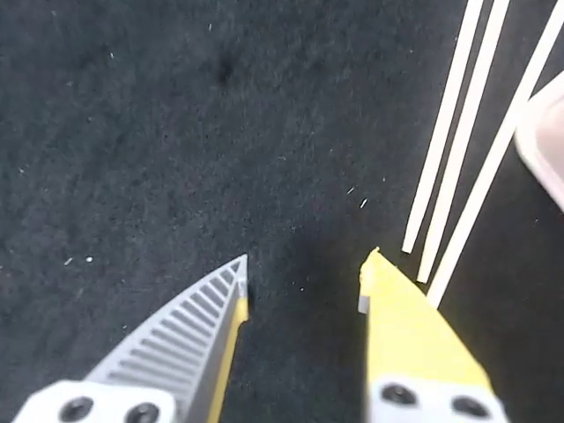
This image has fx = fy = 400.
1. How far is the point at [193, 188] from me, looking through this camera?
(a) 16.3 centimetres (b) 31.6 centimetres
(a)
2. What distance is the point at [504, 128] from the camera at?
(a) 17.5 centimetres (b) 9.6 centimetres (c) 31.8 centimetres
(a)
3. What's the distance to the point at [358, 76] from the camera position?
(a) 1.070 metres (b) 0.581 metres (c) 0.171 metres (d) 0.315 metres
(c)
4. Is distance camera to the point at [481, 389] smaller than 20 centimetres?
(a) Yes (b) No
(a)
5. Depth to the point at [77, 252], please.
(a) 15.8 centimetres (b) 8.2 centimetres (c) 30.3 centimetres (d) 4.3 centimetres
(a)
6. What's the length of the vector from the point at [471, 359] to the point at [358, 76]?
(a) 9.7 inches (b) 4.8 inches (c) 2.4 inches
(b)
